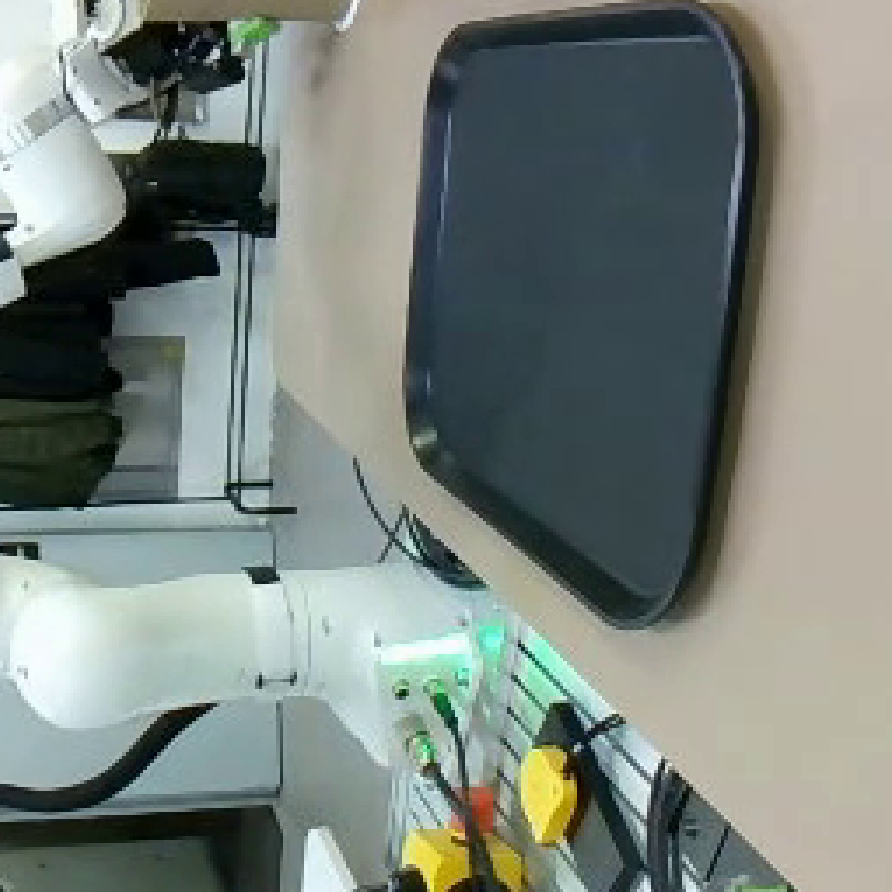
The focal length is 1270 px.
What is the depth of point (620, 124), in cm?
53.3
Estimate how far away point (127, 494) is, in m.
4.50
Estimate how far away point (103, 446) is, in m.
4.11
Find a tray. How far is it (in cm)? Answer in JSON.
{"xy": [592, 141], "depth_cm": 55.5}
